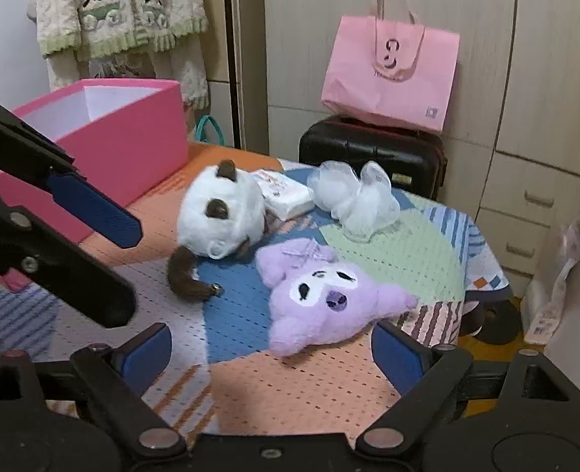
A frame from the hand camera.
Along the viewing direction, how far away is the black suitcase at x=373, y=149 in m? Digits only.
0.863

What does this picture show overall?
A robot gripper's view of a patchwork-patterned tabletop holding a purple plush toy, a white and brown plush toy, a white mesh puff and a pink container, with a bag and a case behind.

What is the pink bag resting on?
The pink bag is on top of a black case.

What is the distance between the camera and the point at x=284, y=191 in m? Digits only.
0.376

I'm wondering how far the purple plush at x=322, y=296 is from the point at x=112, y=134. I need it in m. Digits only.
0.263

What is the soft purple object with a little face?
It is a plush toy.

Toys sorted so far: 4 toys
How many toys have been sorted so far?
4 toys

